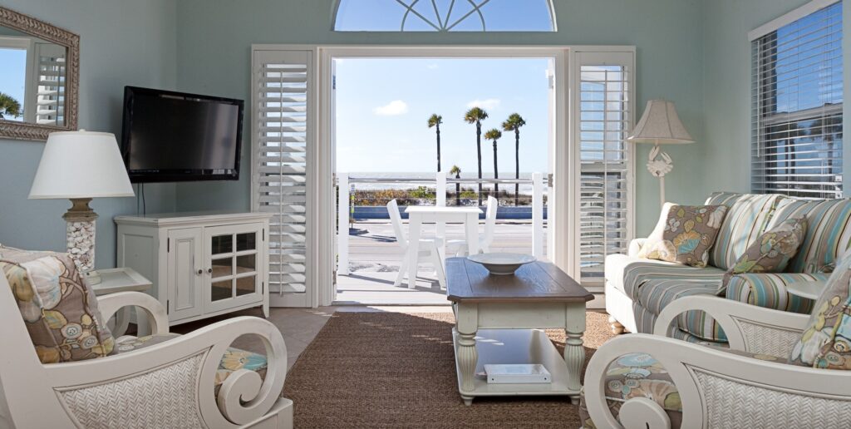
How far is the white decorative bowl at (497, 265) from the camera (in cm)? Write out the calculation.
Endpoints: (467, 258), (535, 258)
True size ≈ 33.9 cm
Size in pixels = 535 - 467 = 68 px
Focal length ≈ 590 px
Depth = focal length × true size / size in pixels = 590 × 33.9 / 68 = 294.1 cm
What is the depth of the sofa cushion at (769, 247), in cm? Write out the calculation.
Endpoints: (723, 288), (794, 217)
True size ≈ 41.8 cm
Size in pixels = √((794 - 723)² + (288 - 217)²) = 100 px
Depth = focal length × true size / size in pixels = 590 × 41.8 / 100 = 246.6 cm
